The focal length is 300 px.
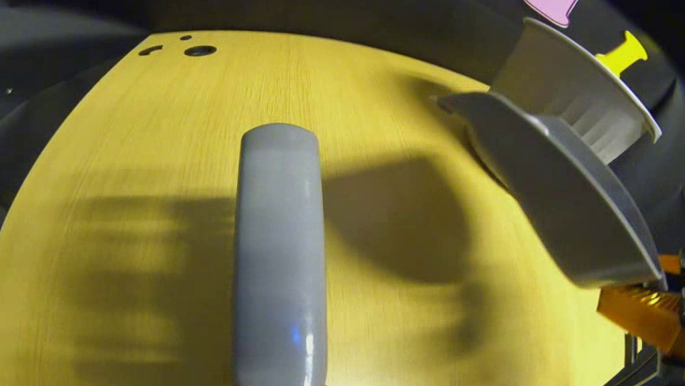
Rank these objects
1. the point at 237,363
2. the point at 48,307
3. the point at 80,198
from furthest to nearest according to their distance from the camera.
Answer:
1. the point at 80,198
2. the point at 48,307
3. the point at 237,363

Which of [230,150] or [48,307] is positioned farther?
[230,150]

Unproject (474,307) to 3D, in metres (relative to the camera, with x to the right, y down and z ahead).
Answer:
(0.120, 0.104, 0.225)

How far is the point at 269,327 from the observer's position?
8.7cm

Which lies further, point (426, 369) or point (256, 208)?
point (426, 369)

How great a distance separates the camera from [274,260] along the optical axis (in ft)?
0.329

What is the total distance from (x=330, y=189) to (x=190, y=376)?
0.198 metres

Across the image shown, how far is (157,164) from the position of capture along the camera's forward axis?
0.747 feet

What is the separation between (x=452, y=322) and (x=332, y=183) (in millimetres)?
168

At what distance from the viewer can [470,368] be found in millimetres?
188

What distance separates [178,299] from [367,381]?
0.145 metres

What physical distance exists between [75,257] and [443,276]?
0.989 feet

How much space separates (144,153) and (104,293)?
0.150 m

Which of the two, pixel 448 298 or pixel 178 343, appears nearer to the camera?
pixel 178 343

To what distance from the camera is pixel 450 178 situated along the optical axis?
319mm

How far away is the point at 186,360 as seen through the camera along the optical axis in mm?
138

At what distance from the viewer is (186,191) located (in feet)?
0.716

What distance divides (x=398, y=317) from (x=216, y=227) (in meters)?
0.157

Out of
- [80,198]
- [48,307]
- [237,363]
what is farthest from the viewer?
[80,198]

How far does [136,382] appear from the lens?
0.380 feet

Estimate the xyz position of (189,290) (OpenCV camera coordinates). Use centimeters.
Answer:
(-10.1, 7.1, 16.9)

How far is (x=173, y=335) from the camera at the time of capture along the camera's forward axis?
0.145 m

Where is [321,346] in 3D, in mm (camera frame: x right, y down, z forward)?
(-5, 60, 91)
